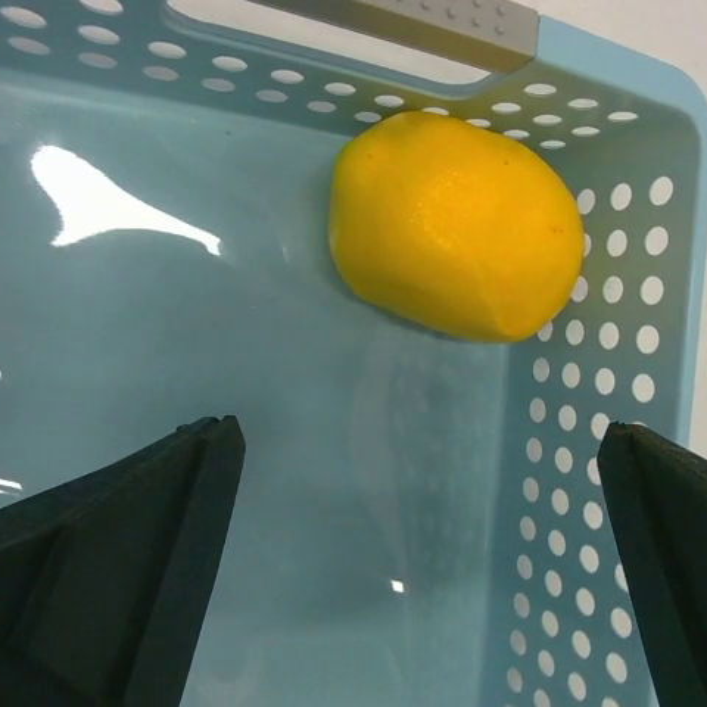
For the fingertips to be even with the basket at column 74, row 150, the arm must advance 0.074 m.
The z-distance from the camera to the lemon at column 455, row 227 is 0.166 m.
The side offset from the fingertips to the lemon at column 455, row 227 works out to 0.009 m right.
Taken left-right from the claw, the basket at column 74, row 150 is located 0.096 m left.
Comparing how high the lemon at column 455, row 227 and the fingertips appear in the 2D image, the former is higher.
